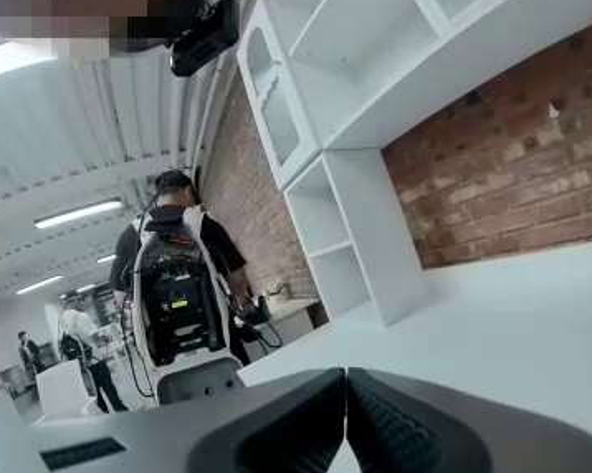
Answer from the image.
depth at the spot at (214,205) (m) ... 3.22
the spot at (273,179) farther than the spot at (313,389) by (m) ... 1.53
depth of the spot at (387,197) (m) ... 0.69
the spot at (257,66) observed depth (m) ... 0.82
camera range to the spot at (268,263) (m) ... 2.08
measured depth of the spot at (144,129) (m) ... 2.51
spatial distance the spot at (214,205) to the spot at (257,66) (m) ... 2.57
